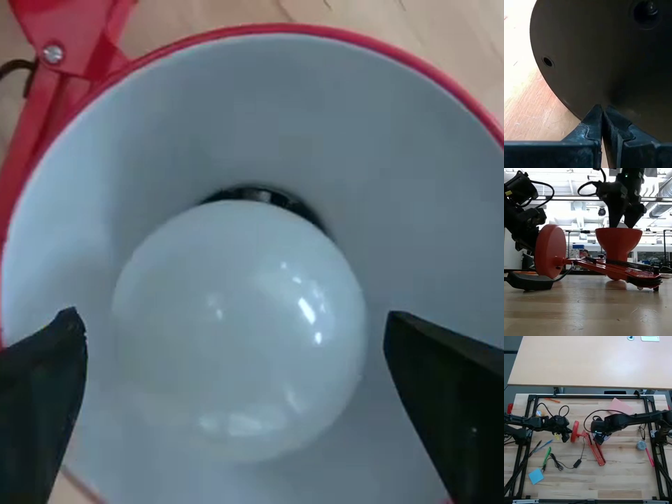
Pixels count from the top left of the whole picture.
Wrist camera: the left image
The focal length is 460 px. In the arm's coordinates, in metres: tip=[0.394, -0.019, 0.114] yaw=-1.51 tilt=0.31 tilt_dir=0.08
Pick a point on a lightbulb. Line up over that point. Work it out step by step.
Lightbulb: at (240, 329)
Where the gripper would land: (239, 332)
Error right in the image ≈ 0.000 m
Error up in the image ≈ 0.002 m
Image right, in the arm's axes = (cos(yaw), sin(yaw)) = (cos(-1.51), sin(-1.51)) = (0.061, -0.998)
Image up, in the arm's axes = (-sin(yaw), cos(yaw)) = (0.998, 0.061)
Move = error right × image right + error up × image up = 0.000 × (0.061, -0.998) + 0.002 × (0.998, 0.061) = (0.002, 0.000) m
Goal = tip + move = (0.394, -0.019) + (0.002, 0.000) = (0.396, -0.019) m
Length of the move = √(0.002² + 0.000²) = 0.002 m
Lined up before moving (within 0.02 m)? 0.002 < 0.02, so yes
